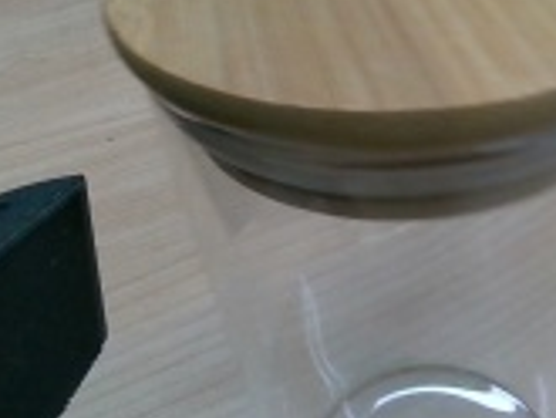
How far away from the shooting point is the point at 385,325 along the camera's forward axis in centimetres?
8.1

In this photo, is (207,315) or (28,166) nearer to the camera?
(207,315)

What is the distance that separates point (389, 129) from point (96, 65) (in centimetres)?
29.2

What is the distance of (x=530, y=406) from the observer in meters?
0.093

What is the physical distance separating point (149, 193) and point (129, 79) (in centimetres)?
8.0

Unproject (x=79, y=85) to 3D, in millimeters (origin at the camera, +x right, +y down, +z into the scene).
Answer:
(-82, -53, 320)

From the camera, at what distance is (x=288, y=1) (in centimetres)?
7.5

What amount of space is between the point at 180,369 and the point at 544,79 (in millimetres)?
161

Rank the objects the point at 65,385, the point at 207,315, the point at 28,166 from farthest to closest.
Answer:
the point at 28,166 → the point at 207,315 → the point at 65,385

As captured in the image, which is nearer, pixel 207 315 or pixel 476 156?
pixel 476 156

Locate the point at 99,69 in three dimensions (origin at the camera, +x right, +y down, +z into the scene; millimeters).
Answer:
(-76, -62, 329)

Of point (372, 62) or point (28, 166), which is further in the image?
point (28, 166)

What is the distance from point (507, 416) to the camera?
0.304 feet

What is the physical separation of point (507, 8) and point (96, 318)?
2.40 inches

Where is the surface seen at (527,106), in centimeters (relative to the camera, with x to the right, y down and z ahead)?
(2.0, -0.8, 5.8)

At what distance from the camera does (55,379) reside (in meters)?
0.086

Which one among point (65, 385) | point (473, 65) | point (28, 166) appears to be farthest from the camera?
point (28, 166)

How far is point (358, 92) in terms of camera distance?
0.061 meters

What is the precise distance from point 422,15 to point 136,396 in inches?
6.05

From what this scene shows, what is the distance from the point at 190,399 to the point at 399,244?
0.442 ft

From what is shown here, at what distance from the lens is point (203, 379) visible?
0.652 feet

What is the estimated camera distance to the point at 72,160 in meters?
0.280

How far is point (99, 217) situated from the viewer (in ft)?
0.835
